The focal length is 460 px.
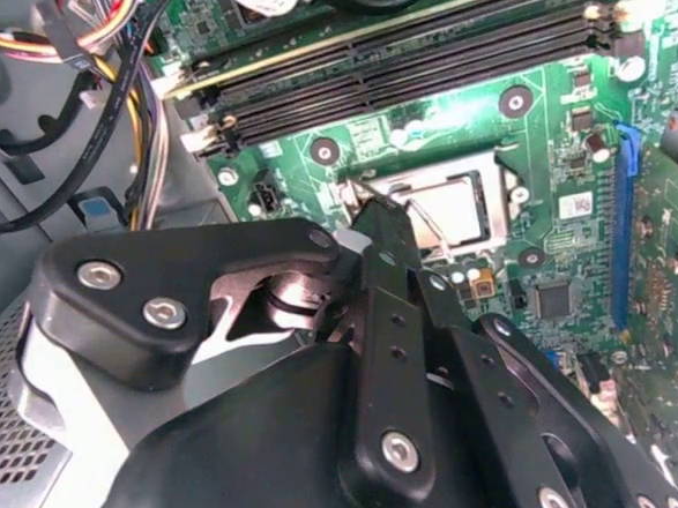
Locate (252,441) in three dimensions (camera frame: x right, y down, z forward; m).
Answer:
(-0.012, 0.026, 0.063)

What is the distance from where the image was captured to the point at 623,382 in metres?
0.242

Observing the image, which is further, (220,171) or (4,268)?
(4,268)

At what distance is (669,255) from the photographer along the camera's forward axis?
156mm

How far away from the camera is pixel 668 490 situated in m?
0.083

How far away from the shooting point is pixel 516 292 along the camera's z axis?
8.83 inches

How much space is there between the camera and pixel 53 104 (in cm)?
20.0

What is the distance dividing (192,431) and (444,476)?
0.038 m

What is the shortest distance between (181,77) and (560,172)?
151 mm

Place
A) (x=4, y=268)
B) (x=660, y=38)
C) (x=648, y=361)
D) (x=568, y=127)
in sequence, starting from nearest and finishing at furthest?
(x=660, y=38)
(x=568, y=127)
(x=648, y=361)
(x=4, y=268)

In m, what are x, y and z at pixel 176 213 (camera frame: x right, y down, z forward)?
(-0.080, -0.020, 0.225)

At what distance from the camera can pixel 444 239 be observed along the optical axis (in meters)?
0.203

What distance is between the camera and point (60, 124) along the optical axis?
0.201 metres

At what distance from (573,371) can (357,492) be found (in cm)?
23.2

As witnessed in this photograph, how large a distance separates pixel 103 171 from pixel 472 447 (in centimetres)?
20.7

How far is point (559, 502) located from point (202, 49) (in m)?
0.173

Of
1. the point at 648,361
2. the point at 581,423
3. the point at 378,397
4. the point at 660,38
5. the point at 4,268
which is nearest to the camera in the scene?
the point at 378,397

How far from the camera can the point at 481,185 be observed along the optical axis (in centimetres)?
18.8

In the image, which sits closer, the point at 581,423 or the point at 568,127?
the point at 581,423

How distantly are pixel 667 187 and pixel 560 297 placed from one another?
8.8 centimetres

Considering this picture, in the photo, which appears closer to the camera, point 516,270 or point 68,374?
point 68,374

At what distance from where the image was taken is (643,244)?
6.87 inches

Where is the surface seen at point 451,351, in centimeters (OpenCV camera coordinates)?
(2.4, 2.0, 9.5)
